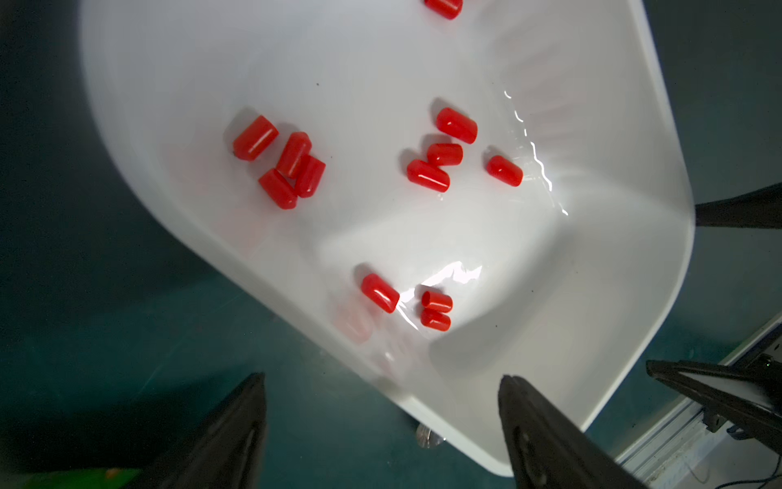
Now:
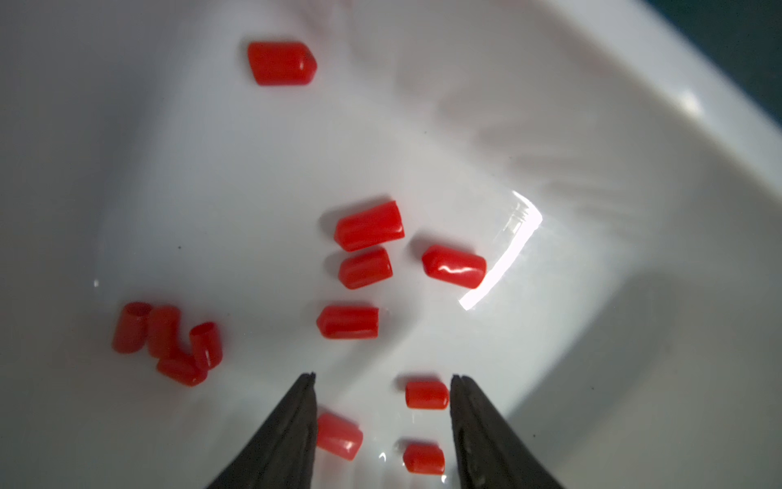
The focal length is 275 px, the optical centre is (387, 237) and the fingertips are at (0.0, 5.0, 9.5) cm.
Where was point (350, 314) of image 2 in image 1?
[432, 172]
